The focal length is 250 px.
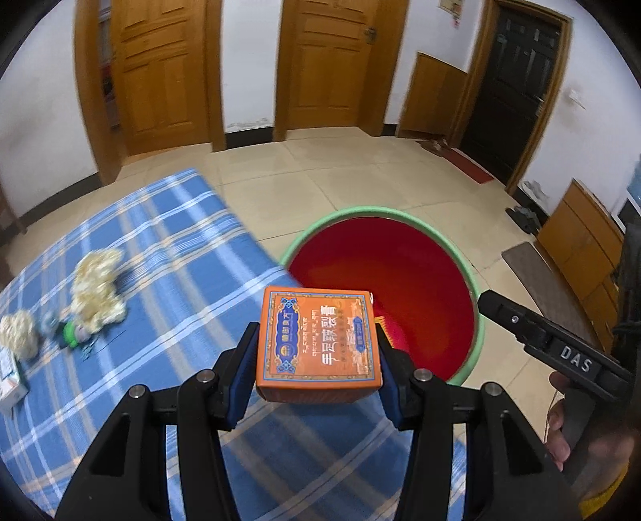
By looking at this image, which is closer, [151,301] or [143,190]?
[151,301]

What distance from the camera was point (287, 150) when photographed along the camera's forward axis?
60.71 inches

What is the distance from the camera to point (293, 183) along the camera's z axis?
1286 millimetres

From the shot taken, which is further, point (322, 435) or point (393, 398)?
point (322, 435)

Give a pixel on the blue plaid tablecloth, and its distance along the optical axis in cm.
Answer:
(160, 249), 21.5 cm

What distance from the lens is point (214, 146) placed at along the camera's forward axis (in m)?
1.466

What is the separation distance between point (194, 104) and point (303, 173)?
997 millimetres

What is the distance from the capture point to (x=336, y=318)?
97 mm

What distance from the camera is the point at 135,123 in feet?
4.145

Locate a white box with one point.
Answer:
(8, 377)

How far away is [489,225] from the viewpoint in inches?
50.55

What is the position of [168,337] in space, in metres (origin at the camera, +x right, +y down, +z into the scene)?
(-0.116, 0.056, 0.162)

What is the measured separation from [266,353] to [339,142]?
1913 millimetres

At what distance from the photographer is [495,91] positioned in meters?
1.461

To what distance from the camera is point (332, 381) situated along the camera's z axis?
0.082m

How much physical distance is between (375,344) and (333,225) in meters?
0.228

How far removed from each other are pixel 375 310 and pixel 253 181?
108.1 cm

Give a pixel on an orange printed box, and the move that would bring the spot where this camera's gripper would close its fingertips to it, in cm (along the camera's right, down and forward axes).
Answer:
(318,342), offset (0.1, -0.6, -4.0)

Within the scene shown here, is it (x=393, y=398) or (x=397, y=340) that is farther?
(x=397, y=340)

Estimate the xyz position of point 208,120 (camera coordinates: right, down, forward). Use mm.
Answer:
(-795, -1052, 1441)
